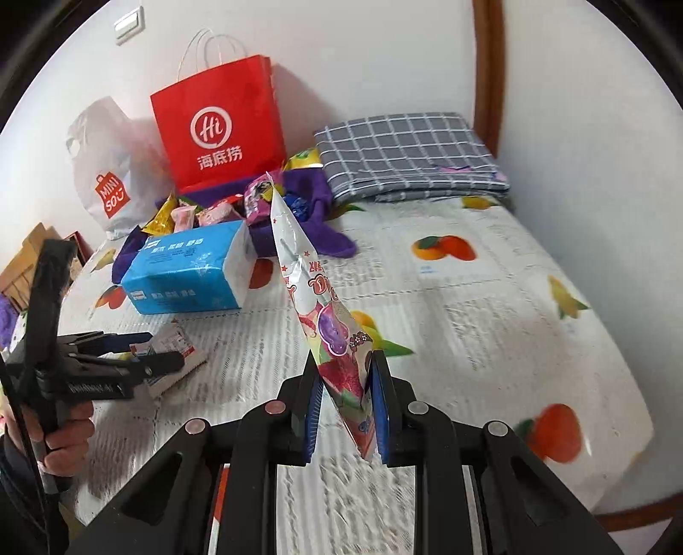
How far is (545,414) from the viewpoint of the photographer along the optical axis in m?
0.144

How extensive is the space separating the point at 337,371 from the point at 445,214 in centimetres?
33.8

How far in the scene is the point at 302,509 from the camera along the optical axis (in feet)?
0.410

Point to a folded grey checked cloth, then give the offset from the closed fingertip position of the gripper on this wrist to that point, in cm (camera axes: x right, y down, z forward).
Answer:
[410,154], offset (11.7, -29.2, 30.6)

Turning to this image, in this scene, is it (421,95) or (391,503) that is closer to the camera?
(391,503)

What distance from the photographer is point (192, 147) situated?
37.8 centimetres

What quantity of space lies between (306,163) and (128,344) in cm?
41.1

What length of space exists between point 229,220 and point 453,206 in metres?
0.332

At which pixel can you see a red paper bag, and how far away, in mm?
(218, 124), 357 mm

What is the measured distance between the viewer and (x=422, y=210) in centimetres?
37.1

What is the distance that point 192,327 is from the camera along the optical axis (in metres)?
0.240

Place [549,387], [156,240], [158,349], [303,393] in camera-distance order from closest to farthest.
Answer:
[303,393] < [549,387] < [158,349] < [156,240]

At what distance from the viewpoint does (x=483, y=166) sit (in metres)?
0.416

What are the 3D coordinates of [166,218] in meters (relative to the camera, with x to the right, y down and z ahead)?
(-0.294, -0.118, 0.342)

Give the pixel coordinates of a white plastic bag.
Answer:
(111, 171)

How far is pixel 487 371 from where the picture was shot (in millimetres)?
183

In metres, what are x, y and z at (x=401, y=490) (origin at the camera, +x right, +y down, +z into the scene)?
(0.035, 0.128, 0.131)

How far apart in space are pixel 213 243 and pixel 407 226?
0.240m

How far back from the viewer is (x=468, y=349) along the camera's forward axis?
0.200 meters

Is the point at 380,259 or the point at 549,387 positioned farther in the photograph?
the point at 380,259
